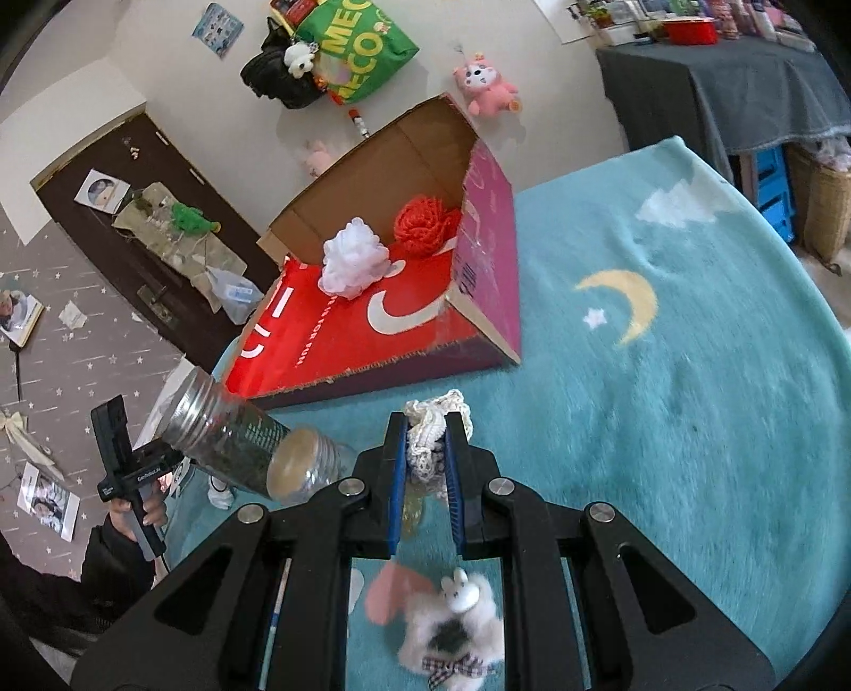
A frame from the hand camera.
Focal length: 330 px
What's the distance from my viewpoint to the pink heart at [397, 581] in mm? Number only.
144
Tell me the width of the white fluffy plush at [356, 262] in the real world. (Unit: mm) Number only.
90
